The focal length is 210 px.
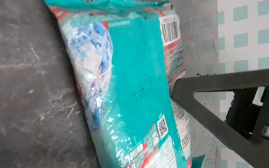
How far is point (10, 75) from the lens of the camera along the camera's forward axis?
2.84 inches

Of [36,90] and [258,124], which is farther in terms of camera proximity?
[258,124]

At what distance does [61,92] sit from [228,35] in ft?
1.782

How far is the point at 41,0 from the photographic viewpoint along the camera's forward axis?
87mm

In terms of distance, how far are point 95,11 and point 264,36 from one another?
0.522 metres

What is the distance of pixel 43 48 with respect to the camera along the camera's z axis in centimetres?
8.6

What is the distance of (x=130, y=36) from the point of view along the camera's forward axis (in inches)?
4.61

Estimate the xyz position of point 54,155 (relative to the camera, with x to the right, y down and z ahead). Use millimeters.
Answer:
(-35, 29, 85)

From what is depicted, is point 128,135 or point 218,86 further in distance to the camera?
point 218,86

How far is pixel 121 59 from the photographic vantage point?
109 millimetres

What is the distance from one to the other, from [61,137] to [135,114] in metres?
0.043

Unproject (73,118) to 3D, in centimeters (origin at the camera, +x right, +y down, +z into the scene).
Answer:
(-3.0, 1.6, 9.7)

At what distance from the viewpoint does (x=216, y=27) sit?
1.534 ft

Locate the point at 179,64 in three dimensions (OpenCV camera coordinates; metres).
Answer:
(0.039, -0.015, 0.191)

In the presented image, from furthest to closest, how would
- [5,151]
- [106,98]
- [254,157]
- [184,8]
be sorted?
1. [184,8]
2. [254,157]
3. [106,98]
4. [5,151]

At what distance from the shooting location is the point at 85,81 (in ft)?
0.301

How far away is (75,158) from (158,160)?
5.8 cm

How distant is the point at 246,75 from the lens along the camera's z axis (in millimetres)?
147

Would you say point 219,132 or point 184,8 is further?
point 184,8

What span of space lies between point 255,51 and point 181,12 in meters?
0.349

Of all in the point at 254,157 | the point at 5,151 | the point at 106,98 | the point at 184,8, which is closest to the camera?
the point at 5,151

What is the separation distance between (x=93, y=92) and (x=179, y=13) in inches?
7.32

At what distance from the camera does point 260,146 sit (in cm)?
13.6
